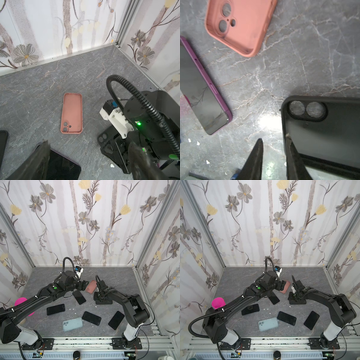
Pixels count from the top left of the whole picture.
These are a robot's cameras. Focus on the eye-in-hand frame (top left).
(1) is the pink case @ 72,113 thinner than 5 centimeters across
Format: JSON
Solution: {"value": false}
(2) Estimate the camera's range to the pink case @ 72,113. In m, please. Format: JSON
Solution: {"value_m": 0.379}
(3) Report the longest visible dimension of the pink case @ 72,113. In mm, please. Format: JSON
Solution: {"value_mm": 150}
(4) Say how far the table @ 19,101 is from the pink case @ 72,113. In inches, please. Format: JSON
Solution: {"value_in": 7.7}
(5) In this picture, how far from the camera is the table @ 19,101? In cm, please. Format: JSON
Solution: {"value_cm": 36.9}
